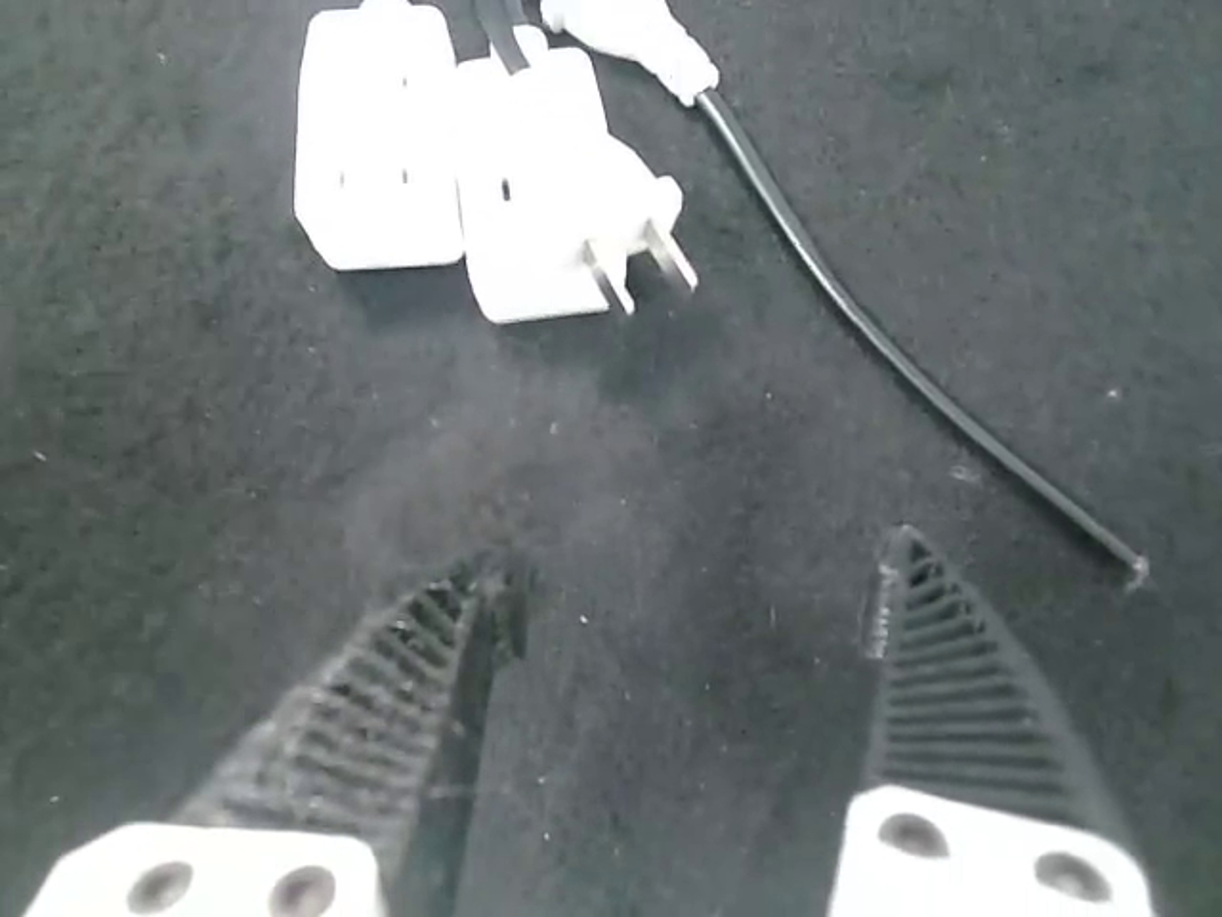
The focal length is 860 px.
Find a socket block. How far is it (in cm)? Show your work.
Location: (377, 140)
Edge pixels: (297, 137), (453, 133)
Apparent size = √((453 - 297)² + (137 - 133)²) = 156 px
Actual size ≈ 3.0 cm
Depth = focal length × actual size / apparent size = 860 × 3.0 / 156 = 16.5 cm
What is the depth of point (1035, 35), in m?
0.189
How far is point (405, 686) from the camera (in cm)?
9.9
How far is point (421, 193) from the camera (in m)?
0.164
